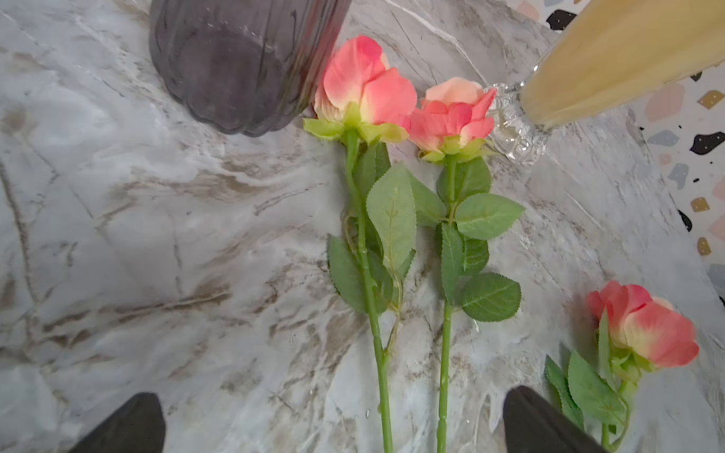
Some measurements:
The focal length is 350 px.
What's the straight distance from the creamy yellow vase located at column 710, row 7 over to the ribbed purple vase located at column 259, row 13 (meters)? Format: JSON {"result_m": 0.283}
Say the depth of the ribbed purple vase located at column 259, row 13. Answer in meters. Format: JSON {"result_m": 0.150}
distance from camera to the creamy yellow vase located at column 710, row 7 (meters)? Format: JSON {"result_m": 0.239}
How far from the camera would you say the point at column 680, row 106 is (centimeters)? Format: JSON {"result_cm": 64.0}
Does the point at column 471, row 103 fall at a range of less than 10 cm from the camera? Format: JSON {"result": false}
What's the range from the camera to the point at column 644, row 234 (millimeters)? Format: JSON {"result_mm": 489}
